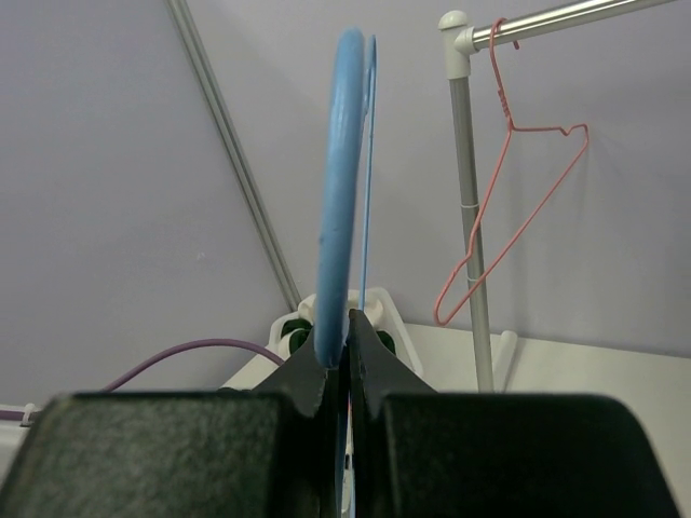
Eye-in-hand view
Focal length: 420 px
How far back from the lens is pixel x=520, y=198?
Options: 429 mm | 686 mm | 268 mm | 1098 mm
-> 686 mm
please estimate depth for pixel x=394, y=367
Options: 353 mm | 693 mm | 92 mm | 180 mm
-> 92 mm
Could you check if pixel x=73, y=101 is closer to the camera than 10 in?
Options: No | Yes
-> No
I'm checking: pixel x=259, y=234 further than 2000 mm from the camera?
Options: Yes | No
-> No
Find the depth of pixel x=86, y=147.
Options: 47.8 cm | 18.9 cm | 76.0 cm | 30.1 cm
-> 76.0 cm
